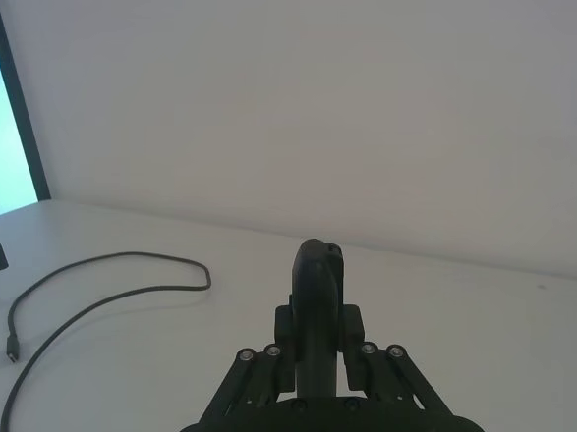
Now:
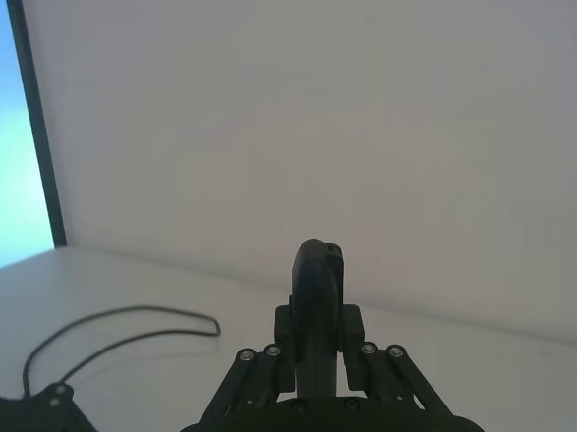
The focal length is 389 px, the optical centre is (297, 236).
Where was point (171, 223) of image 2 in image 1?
[157, 172]
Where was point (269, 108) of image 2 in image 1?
[256, 42]
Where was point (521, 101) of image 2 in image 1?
[526, 25]
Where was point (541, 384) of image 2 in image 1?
[536, 322]
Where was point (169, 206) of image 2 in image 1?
[154, 154]
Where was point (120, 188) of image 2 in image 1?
[102, 136]
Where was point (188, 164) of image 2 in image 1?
[172, 107]
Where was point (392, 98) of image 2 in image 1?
[388, 26]
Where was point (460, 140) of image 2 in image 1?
[459, 72]
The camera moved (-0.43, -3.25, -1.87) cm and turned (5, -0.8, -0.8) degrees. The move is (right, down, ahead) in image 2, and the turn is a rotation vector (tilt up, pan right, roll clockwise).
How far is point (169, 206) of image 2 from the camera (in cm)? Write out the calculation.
In image 1: (154, 154)
Lens distortion: small
With the camera's turn undone = (154, 154) rotated by (-5, 0.8, 0.8) degrees = (163, 187)
Disparity in y = 187 − 206 = -19 px
Pixels from centre = 187 − 236 = -49 px
Depth = (focal length × move down − pixels from centre × move ahead) ÷ disparity = (389 × (-3.25) − (-49) × (-1.87)) ÷ (-19) = (-1264.25 − 91.63) ÷ (-19) = -1355.88 ÷ (-19) = 71.4 cm
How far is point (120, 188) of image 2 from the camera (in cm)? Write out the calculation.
In image 1: (102, 136)
Lens distortion: small
With the camera's turn undone = (102, 136) rotated by (-5, 0.8, 0.8) degrees = (113, 169)
Disparity in y = 169 − 188 = -19 px
Pixels from centre = 169 − 236 = -67 px
Depth = (focal length × move down − pixels from centre × move ahead) ÷ disparity = (389 × (-3.25) − (-67) × (-1.87)) ÷ (-19) = (-1264.25 − 125.29) ÷ (-19) = -1389.54 ÷ (-19) = 73.1 cm
